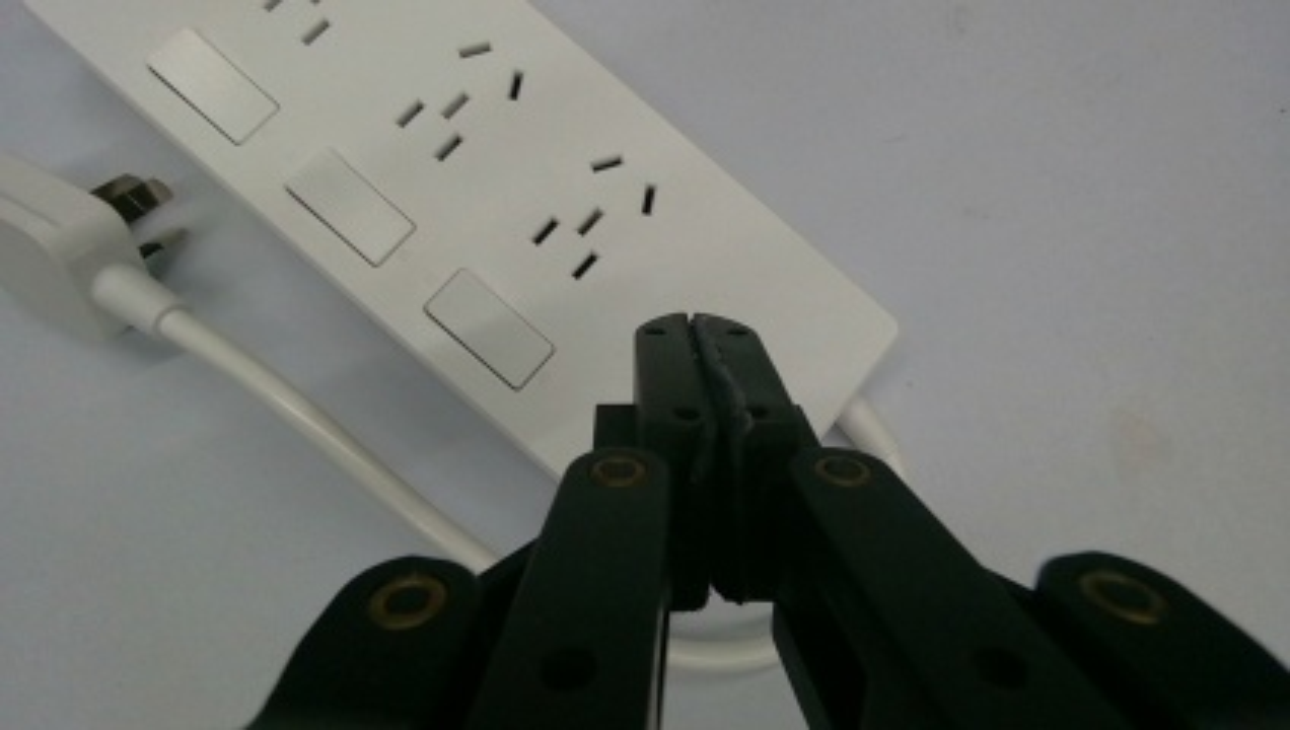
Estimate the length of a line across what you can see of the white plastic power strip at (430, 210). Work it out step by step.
Real span ≈ 8.4 cm
Edges: (353, 301), (573, 45)
Apparent span = √((573 − 353)² + (301 − 45)²) = 338 px
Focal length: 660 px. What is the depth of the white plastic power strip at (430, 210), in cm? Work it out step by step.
Distance from the camera = focal length × real span ÷ apparent span = 660 × 8.4 ÷ 338 = 16.4 cm
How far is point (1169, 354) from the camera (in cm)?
19.9
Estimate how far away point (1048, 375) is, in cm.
19.4
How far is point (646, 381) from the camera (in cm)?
9.2
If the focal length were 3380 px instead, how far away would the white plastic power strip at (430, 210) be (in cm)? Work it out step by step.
Distance from the camera = focal length × real span ÷ apparent span = 3380 × 8.4 ÷ 338 = 84.0 cm
